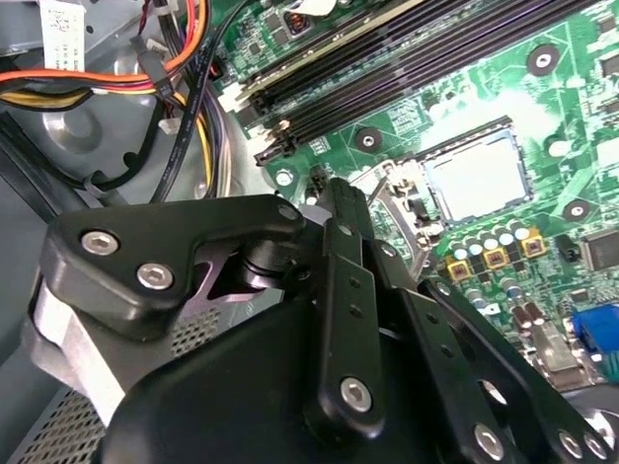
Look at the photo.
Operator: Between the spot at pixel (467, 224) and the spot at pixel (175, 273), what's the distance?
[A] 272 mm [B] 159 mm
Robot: [B] 159 mm
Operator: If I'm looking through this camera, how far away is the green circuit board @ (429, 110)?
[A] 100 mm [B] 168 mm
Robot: [B] 168 mm
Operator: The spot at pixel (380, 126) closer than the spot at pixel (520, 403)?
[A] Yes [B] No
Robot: [B] No
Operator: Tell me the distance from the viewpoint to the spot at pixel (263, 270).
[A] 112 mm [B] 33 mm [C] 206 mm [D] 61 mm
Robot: [A] 112 mm
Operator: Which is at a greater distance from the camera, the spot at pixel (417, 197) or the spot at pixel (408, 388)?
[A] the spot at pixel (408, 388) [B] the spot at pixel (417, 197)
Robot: [B] the spot at pixel (417, 197)
